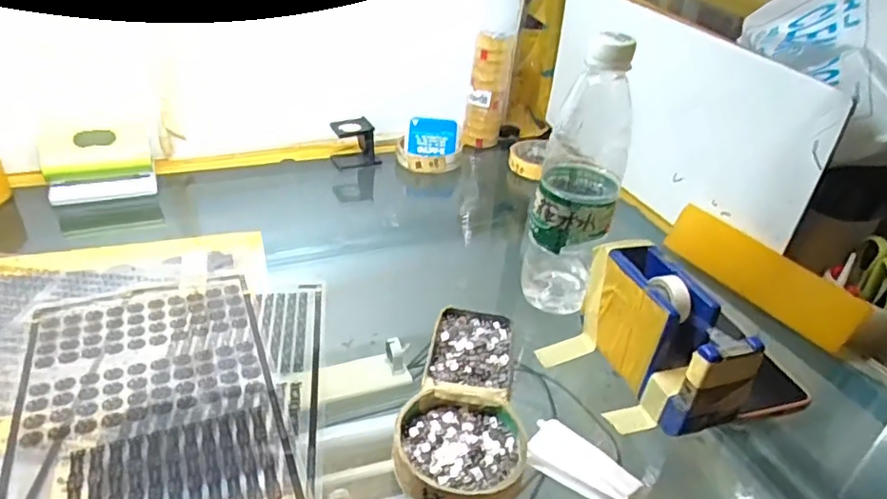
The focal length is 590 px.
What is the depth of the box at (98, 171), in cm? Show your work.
Edge pixels: (41, 171), (153, 158)
Real size ≈ 11.6 cm
Size in pixels = √((153 − 41)² + (171 − 158)²) = 113 px
Depth = focal length × real size / size in pixels = 590 × 11.6 / 113 = 60.6 cm
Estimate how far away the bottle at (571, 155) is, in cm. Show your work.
Edge pixels: (621, 33), (547, 313)
Real size ≈ 23.0 cm
Size in pixels = √((621 − 547)² + (313 − 33)²) = 290 px
Depth = focal length × real size / size in pixels = 590 × 23.0 / 290 = 46.8 cm
